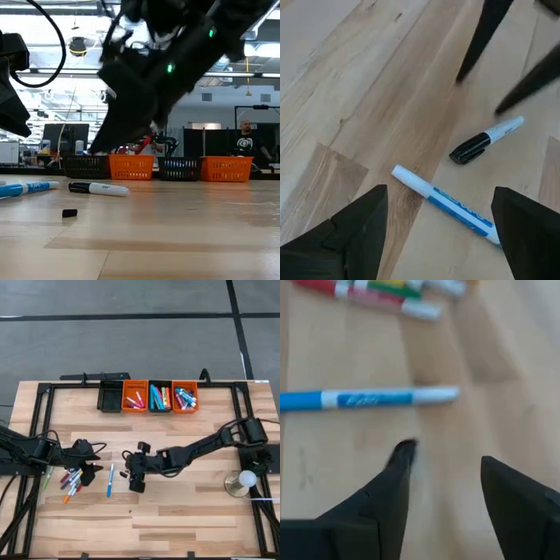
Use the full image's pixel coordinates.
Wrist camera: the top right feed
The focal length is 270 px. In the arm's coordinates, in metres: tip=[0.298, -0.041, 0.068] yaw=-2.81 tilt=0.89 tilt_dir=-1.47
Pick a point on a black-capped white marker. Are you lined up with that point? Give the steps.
Black-capped white marker: at (487, 140)
Spot straight below the gripper: (401, 237)
Error right in the image ≈ 0.065 m
Error up in the image ≈ 0.076 m
Image right, in the arm's axes = (cos(yaw), sin(yaw)) = (cos(-2.81), sin(-2.81)) = (-0.946, -0.326)
Image up, in the arm's axes = (-sin(yaw), cos(yaw)) = (0.326, -0.946)
Move = error right * image right + error up * image up = 0.065 * (-0.946, -0.326) + 0.076 * (0.326, -0.946) = (-0.037, -0.093) m
New position = tip + move = (0.298, -0.041) + (-0.037, -0.093) = (0.261, -0.134) m
Distance to move = sqrt((-0.037)^2 + (-0.093)^2) = 0.100 m
Lined up (within 0.02 m)? 0.100 >= 0.02, so no
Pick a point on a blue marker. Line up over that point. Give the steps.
Blue marker: at (450, 204)
Spot straight below the gripper: (401, 237)
Error right in the image ≈ 0.031 m
Error up in the image ≈ 0.022 m
Image right, in the arm's axes = (cos(yaw), sin(yaw)) = (cos(-2.81), sin(-2.81)) = (-0.946, -0.326)
Image up, in the arm's axes = (-sin(yaw), cos(yaw)) = (0.326, -0.946)
Move = error right * image right + error up * image up = 0.031 * (-0.946, -0.326) + 0.022 * (0.326, -0.946) = (-0.022, -0.031) m
New position = tip + move = (0.298, -0.041) + (-0.022, -0.031) = (0.276, -0.072) m
Distance to move = sqrt((-0.022)^2 + (-0.031)^2) = 0.038 m
Lined up before the move (within 0.02 m)? 0.038 >= 0.02, so no
